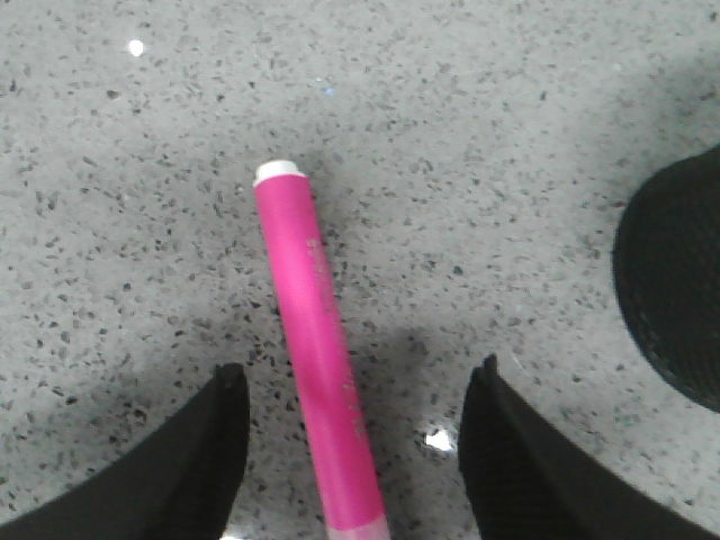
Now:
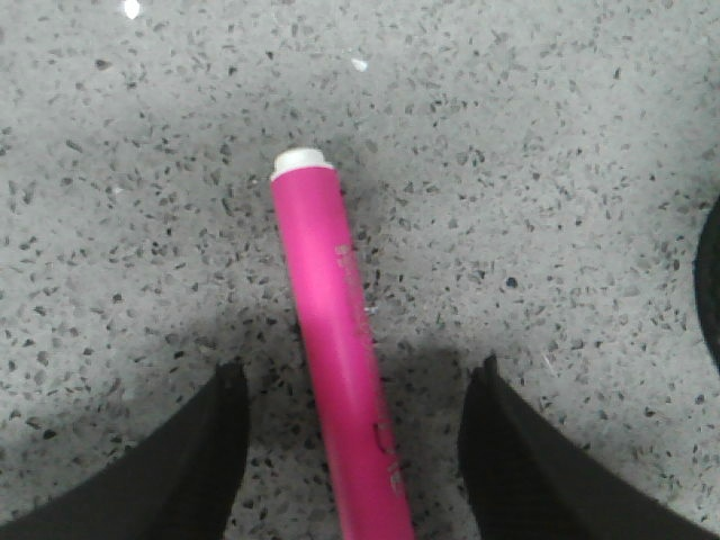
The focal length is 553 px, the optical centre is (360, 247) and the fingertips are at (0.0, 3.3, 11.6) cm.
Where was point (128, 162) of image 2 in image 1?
[135, 174]
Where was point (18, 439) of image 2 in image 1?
[45, 405]
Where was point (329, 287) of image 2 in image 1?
[302, 273]
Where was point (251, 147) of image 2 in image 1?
[237, 161]
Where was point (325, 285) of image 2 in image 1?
[299, 272]
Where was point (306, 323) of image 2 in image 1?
[285, 308]
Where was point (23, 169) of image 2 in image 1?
[47, 181]
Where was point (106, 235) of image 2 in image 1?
[117, 235]
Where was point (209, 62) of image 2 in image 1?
[201, 91]
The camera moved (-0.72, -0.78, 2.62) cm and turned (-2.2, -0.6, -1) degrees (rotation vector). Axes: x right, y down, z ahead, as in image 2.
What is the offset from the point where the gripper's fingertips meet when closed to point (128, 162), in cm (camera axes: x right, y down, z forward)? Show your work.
Match in image 1: (135, 174)
Lens distortion: small
Without the rotation = (135, 174) rotated by (2.2, 0.6, 1) degrees = (142, 149)
Shift in x = 142 − 128 = 14 px
Pixels from centre = 142 − 360 = -218 px
Depth = (focal length × move right − pixels from centre × move ahead) / shift = (553 × (-0.72) − (-218) × 2.62) / 14 = (-398.16 − (-571.16)) / 14 = 173 / 14 = 12.4 cm
Right of the camera = (x − centre x) × depth / focal length = (128 − 360) × 12.4 / 553 = -5.2 cm
Down from the camera = (y − centre y) × depth / focal length = (162 − 247) × 12.4 / 553 = -1.9 cm
From the fingertips = (right, down, depth) − fingertips = (-5.2, -1.9, 12.4) − (0.0, 3.3, 11.6) = (-5.2, -5.2, 0.8) cm
If I closed now, would that point be between the fingertips? no
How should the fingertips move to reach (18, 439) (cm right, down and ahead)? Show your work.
Match in image 1: (45, 405)
Lens distortion: small
Without the rotation = (45, 405) rotated by (2.2, 0.6, 1) degrees = (53, 376)
Shift in y = 376 − 439 = -63 px
Pixels from centre = 376 − 247 = 129 px
Depth = (focal length × move down − pixels from centre × move ahead) / shift = (553 × (-0.78) − 129 × 2.62) / (-63) = (-431.34 − 337.98) / (-63) = -769.32 / (-63) = 12.2 cm
Right of the camera = (x − centre x) × depth / focal length = (18 − 360) × 12.2 / 553 = -7.5 cm
Down from the camera = (y − centre y) × depth / focal length = (439 − 247) × 12.2 / 553 = 4.2 cm
From the fingertips = (right, down, depth) − fingertips = (-7.5, 4.2, 12.2) − (0.0, 3.3, 11.6) = (-7.5, 0.9, 0.6) cm
If I closed now, would that point be between the fingertips? no
